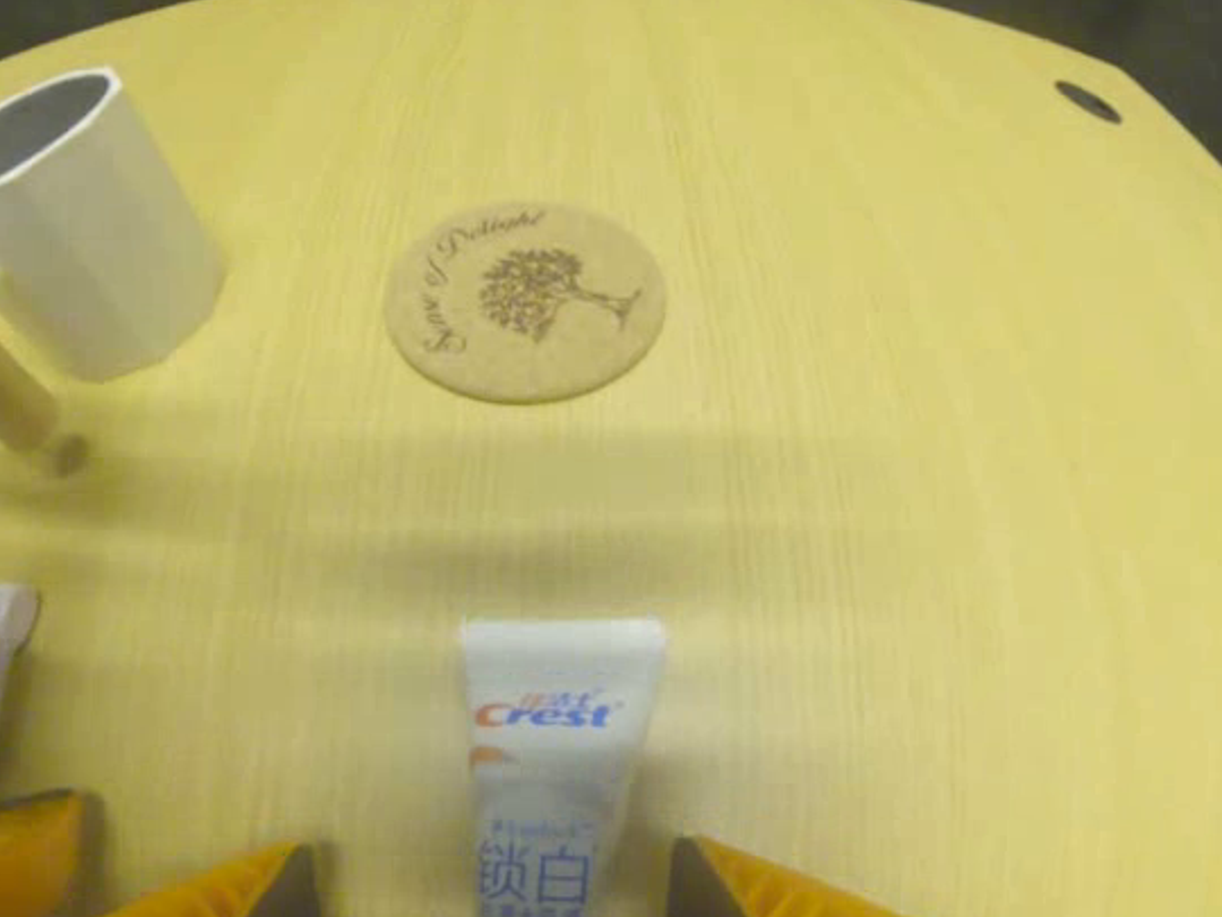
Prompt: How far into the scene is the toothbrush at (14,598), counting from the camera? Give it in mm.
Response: 183 mm

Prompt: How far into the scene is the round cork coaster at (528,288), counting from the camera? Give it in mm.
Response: 222 mm

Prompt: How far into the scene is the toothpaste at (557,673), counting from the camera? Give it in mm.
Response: 162 mm

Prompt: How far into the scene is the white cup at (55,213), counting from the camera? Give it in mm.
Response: 146 mm

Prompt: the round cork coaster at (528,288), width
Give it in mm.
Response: 89 mm

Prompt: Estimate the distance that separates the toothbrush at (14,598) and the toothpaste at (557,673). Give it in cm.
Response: 16.1 cm

